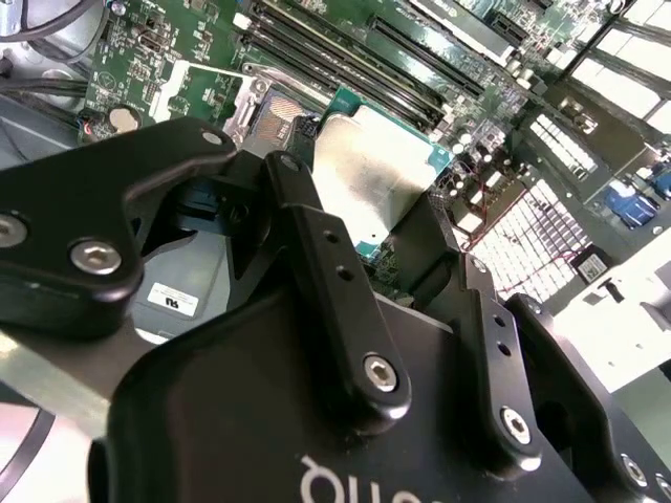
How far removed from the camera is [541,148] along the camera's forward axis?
27.8 centimetres

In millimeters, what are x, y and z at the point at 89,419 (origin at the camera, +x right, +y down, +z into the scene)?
(-36, 25, 61)

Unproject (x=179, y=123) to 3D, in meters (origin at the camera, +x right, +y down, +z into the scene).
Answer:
(-0.038, -0.032, 0.104)

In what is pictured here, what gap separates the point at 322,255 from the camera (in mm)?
84

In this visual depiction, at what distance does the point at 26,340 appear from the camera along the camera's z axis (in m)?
0.060

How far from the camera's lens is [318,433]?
2.46 inches

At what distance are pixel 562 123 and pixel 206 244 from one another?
263 mm

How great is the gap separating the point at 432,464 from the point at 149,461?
0.142ft

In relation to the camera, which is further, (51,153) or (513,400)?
(51,153)

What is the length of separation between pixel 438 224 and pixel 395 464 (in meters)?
0.091

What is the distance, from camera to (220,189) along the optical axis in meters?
0.104

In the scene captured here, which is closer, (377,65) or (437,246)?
(437,246)

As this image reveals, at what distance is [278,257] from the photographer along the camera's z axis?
9.4 centimetres

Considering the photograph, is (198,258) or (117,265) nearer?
(117,265)

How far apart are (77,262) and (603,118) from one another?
26.9 centimetres

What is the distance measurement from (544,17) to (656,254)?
0.556 feet

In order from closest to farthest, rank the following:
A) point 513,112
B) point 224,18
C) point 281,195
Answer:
point 281,195 < point 224,18 < point 513,112

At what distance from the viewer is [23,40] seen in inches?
8.46

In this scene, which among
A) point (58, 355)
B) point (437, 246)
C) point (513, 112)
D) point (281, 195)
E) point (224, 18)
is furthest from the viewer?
point (513, 112)

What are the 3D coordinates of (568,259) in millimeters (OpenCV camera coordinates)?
(138, 5, 241)

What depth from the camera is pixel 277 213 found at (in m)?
0.099

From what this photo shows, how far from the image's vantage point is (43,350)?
0.197ft

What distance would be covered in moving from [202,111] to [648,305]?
478 millimetres
